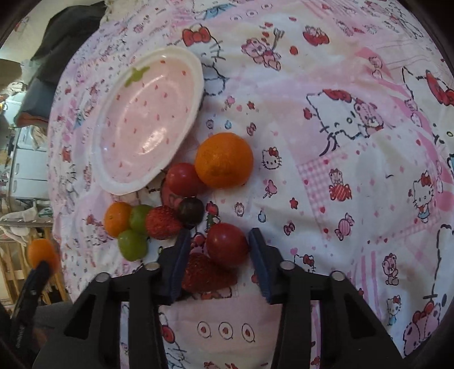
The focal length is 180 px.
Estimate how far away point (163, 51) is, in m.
0.170
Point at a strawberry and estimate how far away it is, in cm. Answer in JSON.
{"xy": [163, 224], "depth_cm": 13.8}
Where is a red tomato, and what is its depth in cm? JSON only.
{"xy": [227, 247], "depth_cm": 10.9}
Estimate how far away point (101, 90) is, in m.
0.233
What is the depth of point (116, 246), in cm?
19.7
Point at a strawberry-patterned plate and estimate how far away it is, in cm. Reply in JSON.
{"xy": [149, 111], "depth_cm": 19.8}
